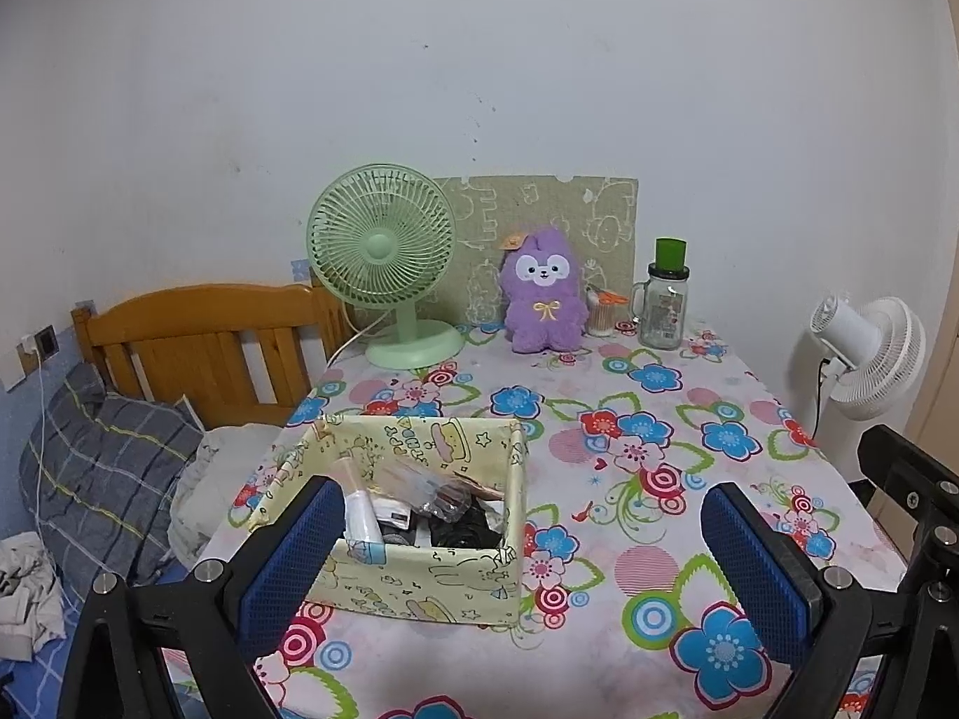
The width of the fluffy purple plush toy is 12.4 cm.
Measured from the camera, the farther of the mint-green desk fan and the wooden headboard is the wooden headboard.
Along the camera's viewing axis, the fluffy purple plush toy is 69.9 cm out.
